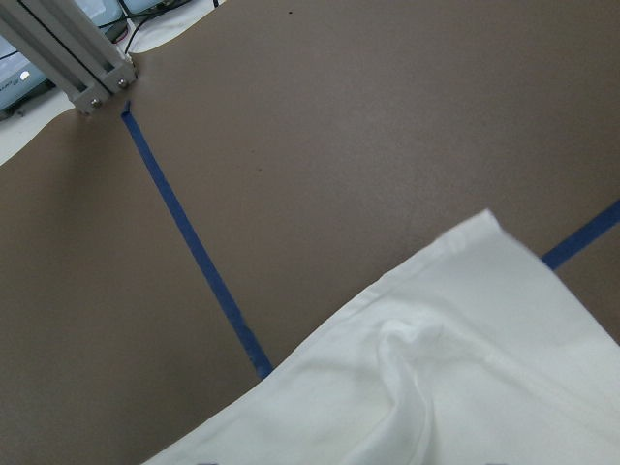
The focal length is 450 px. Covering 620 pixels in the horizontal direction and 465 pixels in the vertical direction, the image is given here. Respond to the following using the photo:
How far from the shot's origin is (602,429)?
214 mm

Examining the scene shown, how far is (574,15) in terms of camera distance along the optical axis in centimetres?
32.5

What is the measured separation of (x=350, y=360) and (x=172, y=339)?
129 mm

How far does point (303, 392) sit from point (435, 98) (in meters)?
0.227

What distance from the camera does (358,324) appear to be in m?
0.274

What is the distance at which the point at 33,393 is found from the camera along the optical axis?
0.330 m

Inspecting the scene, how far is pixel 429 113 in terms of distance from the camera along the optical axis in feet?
1.077

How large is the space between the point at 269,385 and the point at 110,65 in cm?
34.0

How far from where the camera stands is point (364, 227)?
30.5cm

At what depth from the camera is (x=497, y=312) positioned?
9.89 inches

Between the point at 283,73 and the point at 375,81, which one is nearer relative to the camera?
the point at 375,81

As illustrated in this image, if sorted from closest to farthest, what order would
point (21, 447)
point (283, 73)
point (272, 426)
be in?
point (272, 426) → point (21, 447) → point (283, 73)

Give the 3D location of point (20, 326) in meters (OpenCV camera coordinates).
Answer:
(-0.236, 0.078, 0.362)

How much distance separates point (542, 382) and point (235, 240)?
0.215 meters

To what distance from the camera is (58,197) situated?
1.368ft

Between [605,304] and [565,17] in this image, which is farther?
[565,17]

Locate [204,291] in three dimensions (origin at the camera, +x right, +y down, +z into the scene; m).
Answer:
(-0.077, 0.043, 0.323)

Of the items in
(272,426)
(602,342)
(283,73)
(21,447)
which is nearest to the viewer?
(602,342)

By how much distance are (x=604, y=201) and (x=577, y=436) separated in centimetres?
13.4

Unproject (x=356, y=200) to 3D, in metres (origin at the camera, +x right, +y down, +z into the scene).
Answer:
(0.032, -0.022, 0.316)

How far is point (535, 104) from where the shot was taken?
0.305 meters

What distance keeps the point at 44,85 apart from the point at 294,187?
1.816 feet

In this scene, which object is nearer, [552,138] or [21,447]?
[552,138]
